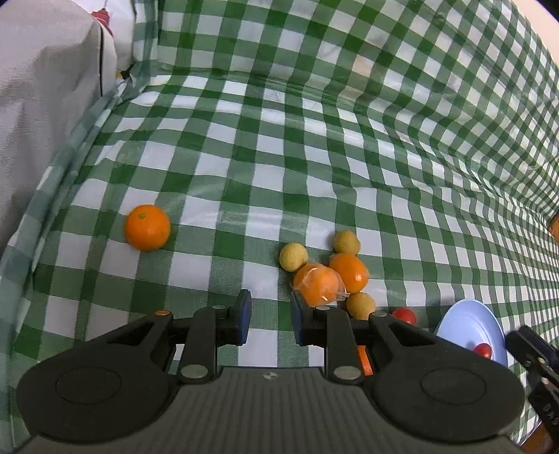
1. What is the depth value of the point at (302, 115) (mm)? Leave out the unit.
359
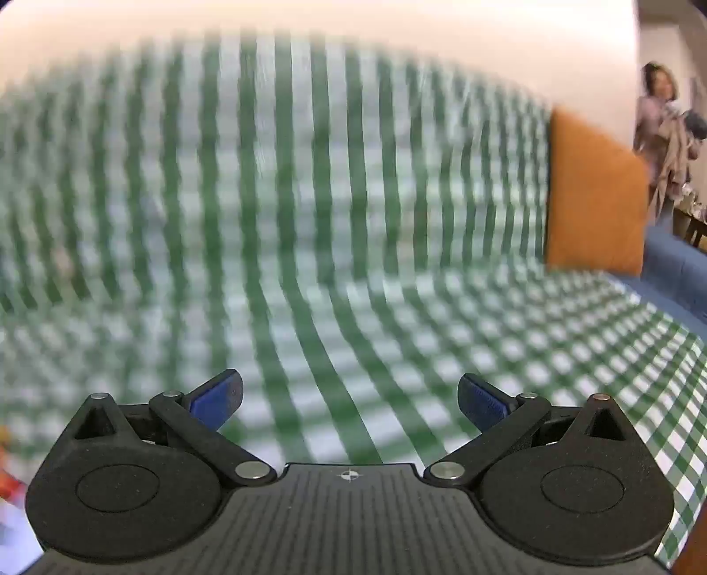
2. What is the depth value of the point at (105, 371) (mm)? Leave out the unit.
364
